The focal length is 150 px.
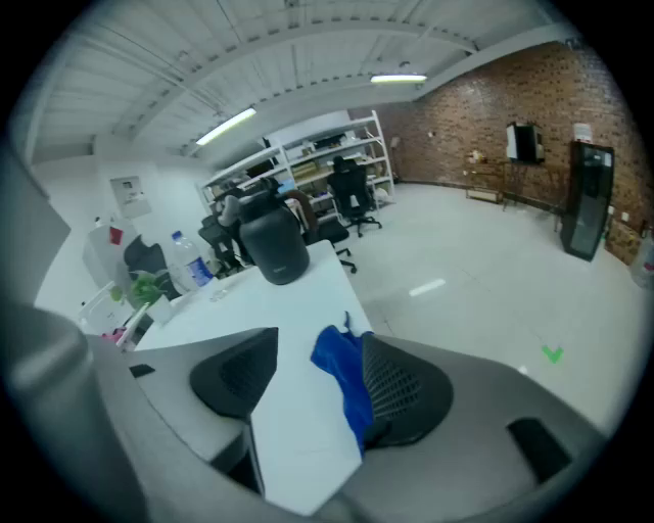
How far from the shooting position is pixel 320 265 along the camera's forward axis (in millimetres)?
406

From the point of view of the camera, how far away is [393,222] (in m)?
2.485

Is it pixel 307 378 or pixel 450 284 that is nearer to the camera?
pixel 307 378

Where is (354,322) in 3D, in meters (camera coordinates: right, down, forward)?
(0.044, 0.098, 0.222)

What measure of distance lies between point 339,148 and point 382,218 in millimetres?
1641

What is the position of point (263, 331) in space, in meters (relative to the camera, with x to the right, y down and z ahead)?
(-0.036, 0.043, 0.082)

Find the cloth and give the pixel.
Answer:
[346, 380]

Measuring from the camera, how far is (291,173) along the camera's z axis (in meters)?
2.770

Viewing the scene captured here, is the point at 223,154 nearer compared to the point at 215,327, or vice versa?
the point at 215,327

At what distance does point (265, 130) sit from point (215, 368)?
180.02 inches

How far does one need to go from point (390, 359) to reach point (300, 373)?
0.164m

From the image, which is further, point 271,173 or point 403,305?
point 271,173

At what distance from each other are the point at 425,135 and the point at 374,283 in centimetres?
433.9

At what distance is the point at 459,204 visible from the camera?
2.306 meters

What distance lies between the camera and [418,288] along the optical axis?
1230mm

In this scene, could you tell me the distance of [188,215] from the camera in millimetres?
2343

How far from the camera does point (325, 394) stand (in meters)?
0.143

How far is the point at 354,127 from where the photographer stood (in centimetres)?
275.1
